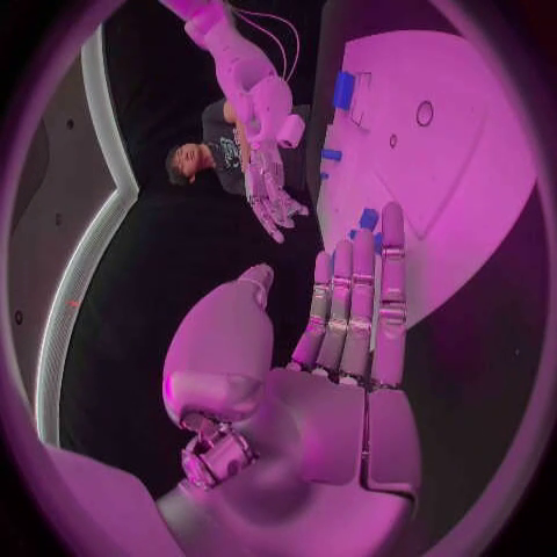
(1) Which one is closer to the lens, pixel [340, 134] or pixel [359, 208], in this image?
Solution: pixel [359, 208]
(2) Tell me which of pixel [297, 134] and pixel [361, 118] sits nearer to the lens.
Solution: pixel [361, 118]
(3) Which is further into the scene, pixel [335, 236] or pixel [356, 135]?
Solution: pixel [335, 236]
